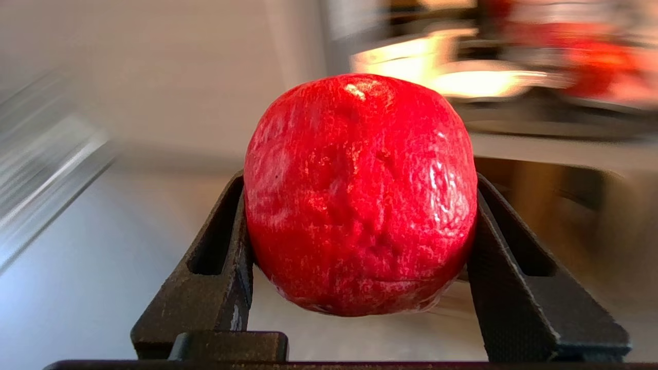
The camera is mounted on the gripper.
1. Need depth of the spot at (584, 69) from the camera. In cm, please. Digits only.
48.6
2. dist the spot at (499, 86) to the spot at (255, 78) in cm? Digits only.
39.6
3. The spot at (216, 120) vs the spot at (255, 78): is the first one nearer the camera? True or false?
false
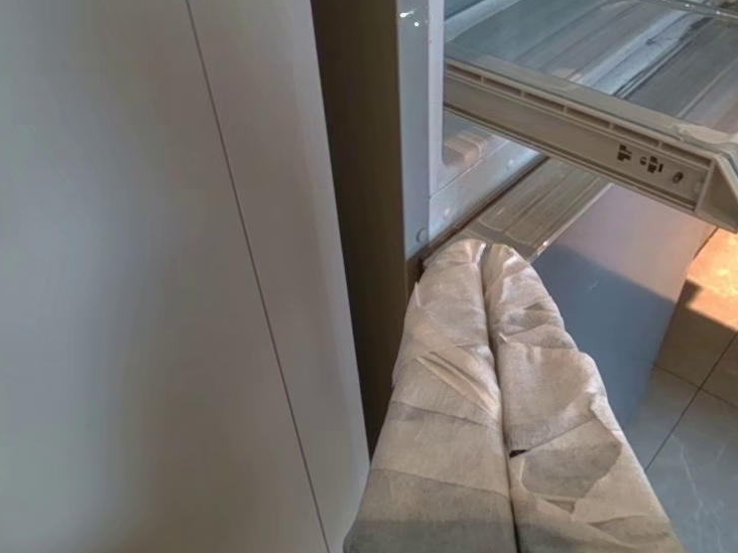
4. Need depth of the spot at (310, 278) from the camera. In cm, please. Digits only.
40.8
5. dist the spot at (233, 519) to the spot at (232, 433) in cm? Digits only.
8.7
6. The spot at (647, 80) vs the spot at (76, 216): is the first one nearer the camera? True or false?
false
